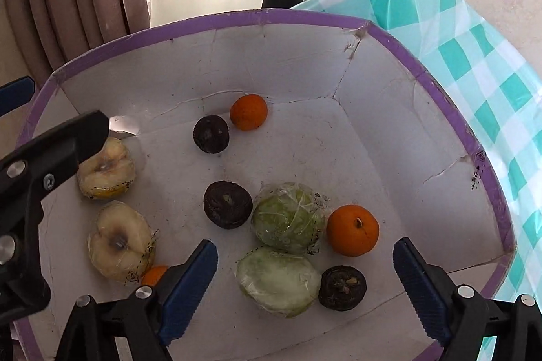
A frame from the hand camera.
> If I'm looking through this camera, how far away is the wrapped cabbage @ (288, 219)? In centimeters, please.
17.7cm
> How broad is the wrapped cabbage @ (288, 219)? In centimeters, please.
5.7cm
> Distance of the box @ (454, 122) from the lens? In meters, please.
0.169m
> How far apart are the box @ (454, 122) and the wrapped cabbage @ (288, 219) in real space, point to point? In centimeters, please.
15.6cm
